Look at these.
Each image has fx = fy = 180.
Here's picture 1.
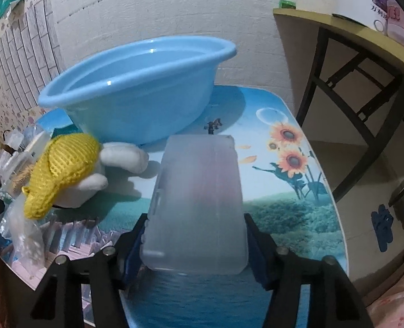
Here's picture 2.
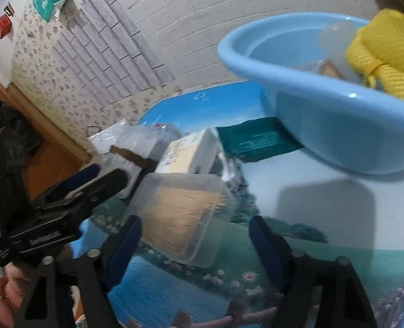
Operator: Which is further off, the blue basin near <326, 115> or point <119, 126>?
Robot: Point <119, 126>
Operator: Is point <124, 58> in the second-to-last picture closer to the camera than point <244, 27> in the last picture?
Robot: Nope
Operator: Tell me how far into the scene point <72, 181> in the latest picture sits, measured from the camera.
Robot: 179 millimeters
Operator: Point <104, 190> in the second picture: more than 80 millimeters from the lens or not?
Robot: Yep
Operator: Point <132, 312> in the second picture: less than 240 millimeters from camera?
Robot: Yep
